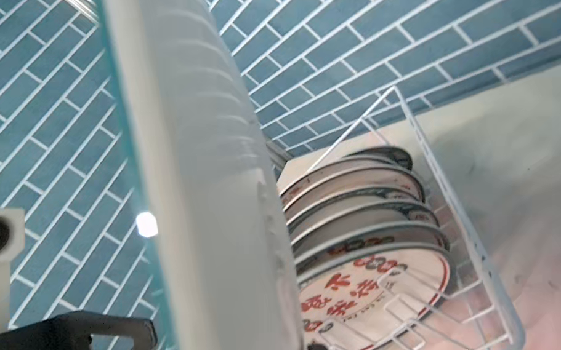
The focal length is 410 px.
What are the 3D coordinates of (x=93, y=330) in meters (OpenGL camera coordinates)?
(-0.110, -0.084, -0.256)

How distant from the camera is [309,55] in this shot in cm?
68.8

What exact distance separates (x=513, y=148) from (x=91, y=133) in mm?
724

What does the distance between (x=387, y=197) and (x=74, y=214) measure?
0.629 meters

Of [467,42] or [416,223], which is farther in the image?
[467,42]

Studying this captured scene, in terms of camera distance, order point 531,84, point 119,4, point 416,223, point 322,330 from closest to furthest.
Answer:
point 119,4 → point 416,223 → point 322,330 → point 531,84

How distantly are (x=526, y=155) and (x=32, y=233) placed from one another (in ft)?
2.521

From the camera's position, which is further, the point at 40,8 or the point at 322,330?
the point at 40,8

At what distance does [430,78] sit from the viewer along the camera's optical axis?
24.01 inches

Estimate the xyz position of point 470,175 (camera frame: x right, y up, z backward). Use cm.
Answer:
(22.0, 0.2, -48.0)

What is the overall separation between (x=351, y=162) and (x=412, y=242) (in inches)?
4.03

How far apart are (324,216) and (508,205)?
19.4 centimetres

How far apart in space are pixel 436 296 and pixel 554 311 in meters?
0.096

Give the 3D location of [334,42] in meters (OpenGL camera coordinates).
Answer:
(0.086, 0.196, -0.636)

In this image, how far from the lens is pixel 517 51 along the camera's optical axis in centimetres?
50.6

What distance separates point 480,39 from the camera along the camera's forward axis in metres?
0.516

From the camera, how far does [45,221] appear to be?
0.759 meters

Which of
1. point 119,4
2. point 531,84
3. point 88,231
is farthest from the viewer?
point 88,231

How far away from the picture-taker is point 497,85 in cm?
55.6

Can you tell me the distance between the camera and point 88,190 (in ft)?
2.623

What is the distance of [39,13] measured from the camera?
79.5 centimetres

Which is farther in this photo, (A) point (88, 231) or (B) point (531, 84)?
(A) point (88, 231)

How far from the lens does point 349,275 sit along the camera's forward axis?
355 mm
